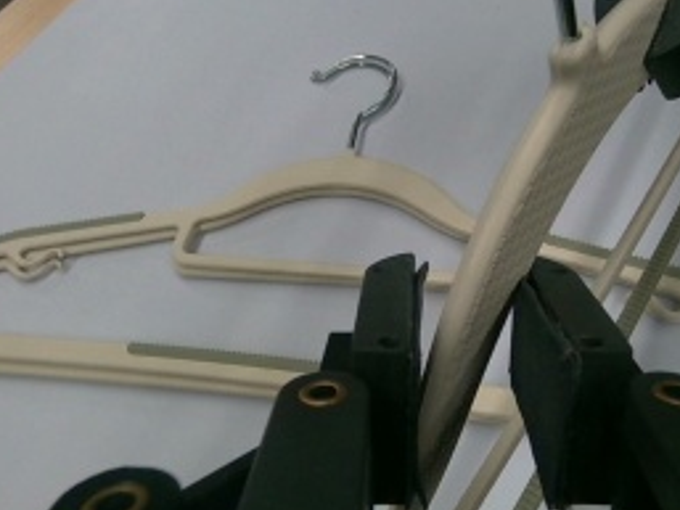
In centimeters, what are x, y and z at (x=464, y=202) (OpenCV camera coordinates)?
(6.2, -2.6, 27.9)

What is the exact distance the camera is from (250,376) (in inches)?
9.82

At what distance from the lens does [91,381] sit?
27.4 centimetres

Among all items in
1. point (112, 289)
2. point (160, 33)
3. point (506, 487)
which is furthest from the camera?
point (160, 33)

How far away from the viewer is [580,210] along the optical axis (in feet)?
0.856

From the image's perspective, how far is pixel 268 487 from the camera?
2.29 inches

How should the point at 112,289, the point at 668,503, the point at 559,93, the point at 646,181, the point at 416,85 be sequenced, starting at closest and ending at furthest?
the point at 668,503 → the point at 559,93 → the point at 646,181 → the point at 112,289 → the point at 416,85

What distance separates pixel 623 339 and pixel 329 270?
202 mm

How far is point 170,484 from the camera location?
6.3cm

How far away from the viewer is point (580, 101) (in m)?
0.079

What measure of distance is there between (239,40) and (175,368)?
0.751 feet

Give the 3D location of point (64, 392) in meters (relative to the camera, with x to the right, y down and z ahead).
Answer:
(-0.124, 0.063, 0.274)

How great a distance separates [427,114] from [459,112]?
1.7 cm

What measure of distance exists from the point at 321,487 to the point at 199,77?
1.164 ft

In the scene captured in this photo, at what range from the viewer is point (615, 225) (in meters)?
0.252

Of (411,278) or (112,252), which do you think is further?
(112,252)

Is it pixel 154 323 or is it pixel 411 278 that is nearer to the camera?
pixel 411 278

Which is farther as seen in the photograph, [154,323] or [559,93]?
[154,323]

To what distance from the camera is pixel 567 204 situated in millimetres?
264

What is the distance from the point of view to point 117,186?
33.8cm

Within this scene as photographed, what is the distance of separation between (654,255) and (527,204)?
190 mm

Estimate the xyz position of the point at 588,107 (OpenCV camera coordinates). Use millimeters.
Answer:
(37, -22, 81)

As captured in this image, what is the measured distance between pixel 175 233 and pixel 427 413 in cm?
24.2
